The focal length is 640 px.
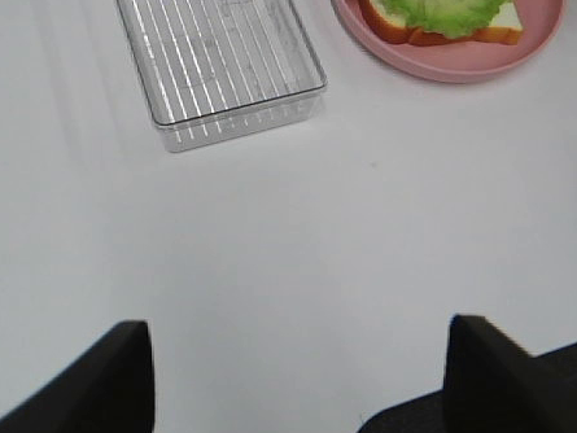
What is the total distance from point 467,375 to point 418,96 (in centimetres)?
45.2

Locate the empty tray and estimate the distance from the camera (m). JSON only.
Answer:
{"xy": [306, 68], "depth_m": 0.500}

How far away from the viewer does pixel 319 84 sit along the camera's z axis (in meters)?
0.479

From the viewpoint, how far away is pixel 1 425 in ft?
0.273

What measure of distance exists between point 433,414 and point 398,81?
26.8 centimetres

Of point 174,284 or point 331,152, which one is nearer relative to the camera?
point 174,284

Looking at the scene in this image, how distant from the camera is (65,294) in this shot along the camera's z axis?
0.445 metres

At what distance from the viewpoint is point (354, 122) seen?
520 millimetres

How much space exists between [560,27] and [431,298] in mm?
294

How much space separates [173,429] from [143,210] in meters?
0.155

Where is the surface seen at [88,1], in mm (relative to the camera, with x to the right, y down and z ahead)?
(-169, -181, 540)

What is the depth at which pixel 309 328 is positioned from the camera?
0.450m

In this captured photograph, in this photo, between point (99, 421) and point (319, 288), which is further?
point (319, 288)

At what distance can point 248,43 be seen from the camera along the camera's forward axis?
0.539 metres

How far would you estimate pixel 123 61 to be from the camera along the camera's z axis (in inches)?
20.56

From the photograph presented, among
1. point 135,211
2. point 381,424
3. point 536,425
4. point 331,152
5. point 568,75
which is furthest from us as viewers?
point 568,75

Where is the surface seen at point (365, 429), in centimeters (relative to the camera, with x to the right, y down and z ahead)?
(5.2, 14.4, 43.8)

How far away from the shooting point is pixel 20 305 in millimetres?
439
